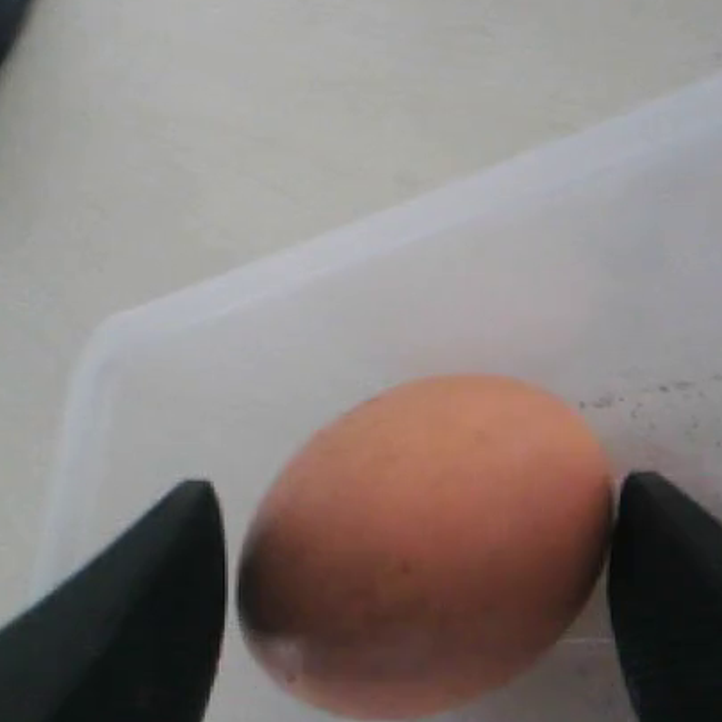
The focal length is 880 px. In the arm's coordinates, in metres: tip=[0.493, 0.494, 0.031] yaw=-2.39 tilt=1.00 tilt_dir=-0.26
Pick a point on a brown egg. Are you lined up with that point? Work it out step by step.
Brown egg: pixel (425, 544)
Where the gripper would land if lowered vertically: (420, 539)
Gap right in the picture ≈ 0.011 m
Gap up in the picture ≈ -0.004 m
Picture right, in the arm's axes = (cos(yaw), sin(yaw)) = (cos(-2.39), sin(-2.39)) = (-0.731, -0.683)
Picture up, in the arm's axes = (-sin(yaw), cos(yaw)) = (0.683, -0.731)
Move = gap right × picture right + gap up × picture up = 0.011 × (-0.731, -0.683) + (-0.004) × (0.683, -0.731) = (-0.011, -0.005) m
Target = tip + move = (0.493, 0.494) + (-0.011, -0.005) = (0.482, 0.489) m
Length of the move = √((-0.011)² + (-0.005)²) = 0.012 m
Lined up (within 0.02 m)? 0.012 < 0.02, so yes
